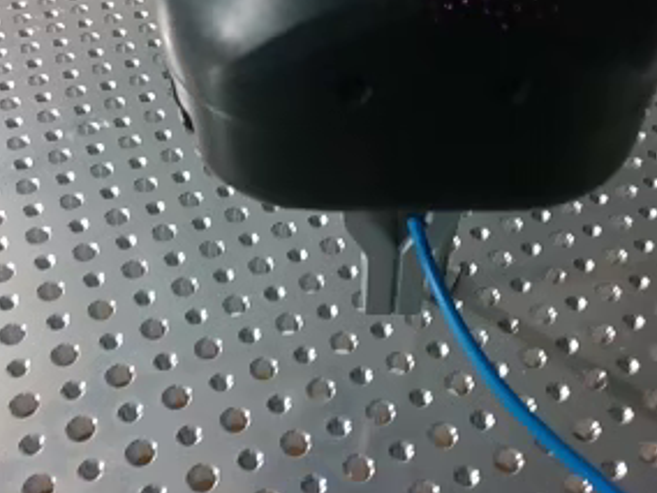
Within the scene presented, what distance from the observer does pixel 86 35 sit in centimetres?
35.4

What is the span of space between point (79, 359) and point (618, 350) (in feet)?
0.59

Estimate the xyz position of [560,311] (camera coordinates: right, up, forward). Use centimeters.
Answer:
(8.2, -2.3, 24.7)

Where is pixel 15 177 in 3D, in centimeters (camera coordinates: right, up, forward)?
(-12.4, 2.7, 28.2)

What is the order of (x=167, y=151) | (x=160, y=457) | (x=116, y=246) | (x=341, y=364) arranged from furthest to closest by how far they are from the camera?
(x=167, y=151), (x=116, y=246), (x=341, y=364), (x=160, y=457)

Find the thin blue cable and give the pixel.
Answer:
[491, 369]

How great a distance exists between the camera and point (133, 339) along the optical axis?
23.2 centimetres

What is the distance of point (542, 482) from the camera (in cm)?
20.4

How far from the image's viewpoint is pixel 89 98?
0.32m

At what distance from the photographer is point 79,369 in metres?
0.22

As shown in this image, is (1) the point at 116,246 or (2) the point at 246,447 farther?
(1) the point at 116,246

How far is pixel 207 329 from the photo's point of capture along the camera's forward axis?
0.774ft

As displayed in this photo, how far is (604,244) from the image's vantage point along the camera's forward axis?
0.27 m

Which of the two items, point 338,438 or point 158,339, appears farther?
point 158,339

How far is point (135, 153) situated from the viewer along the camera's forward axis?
11.60 inches

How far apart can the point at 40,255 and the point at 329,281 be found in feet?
0.34

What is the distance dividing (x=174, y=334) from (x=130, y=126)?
114 millimetres
